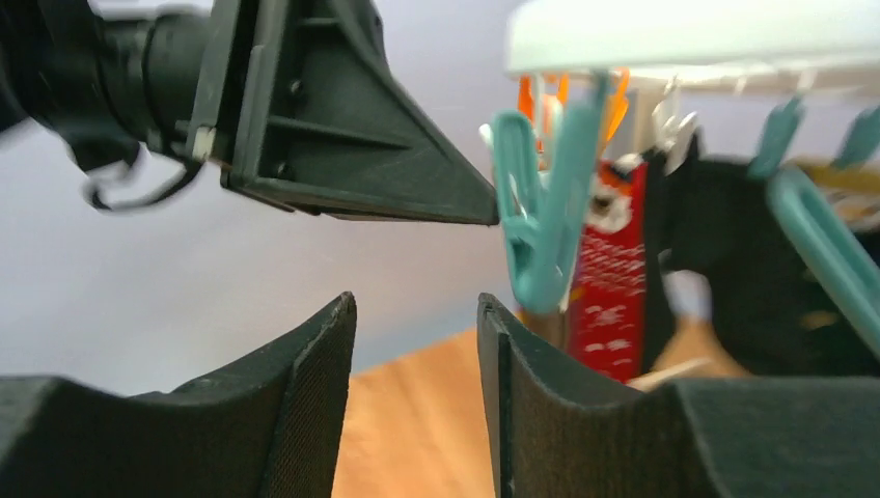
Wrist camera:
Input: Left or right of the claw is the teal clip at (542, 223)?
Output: right
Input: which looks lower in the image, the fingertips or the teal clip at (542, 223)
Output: the fingertips
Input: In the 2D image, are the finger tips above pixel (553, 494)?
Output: yes
